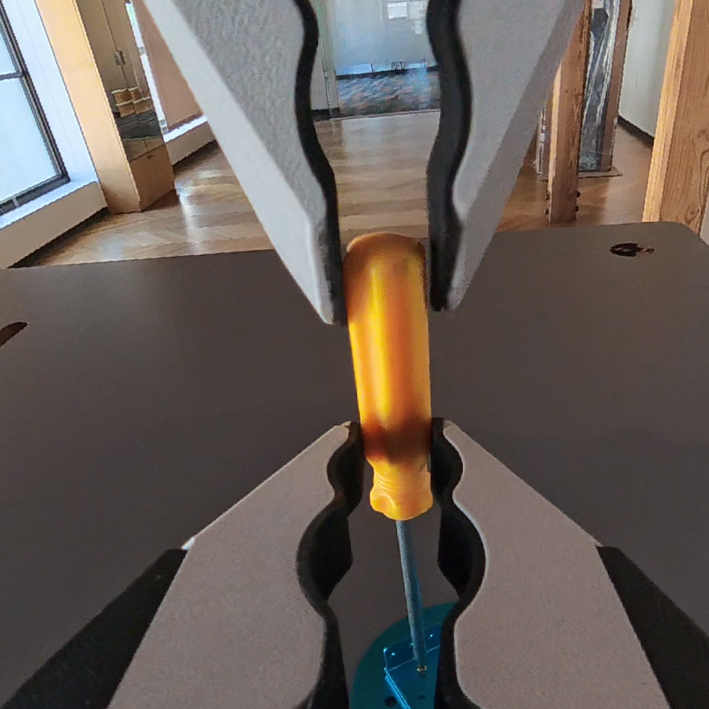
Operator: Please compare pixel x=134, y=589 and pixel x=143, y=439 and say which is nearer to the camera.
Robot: pixel x=134, y=589
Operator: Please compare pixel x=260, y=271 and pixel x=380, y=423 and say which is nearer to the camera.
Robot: pixel x=380, y=423
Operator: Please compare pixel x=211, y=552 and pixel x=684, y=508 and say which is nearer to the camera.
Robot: pixel x=211, y=552
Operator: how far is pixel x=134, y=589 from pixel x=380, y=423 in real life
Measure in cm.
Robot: 6.3 cm
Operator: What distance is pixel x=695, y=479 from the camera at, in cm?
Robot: 26.5 cm
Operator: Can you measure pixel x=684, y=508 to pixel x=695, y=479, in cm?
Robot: 2.3 cm
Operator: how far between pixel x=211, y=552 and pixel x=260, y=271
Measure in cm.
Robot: 53.4 cm
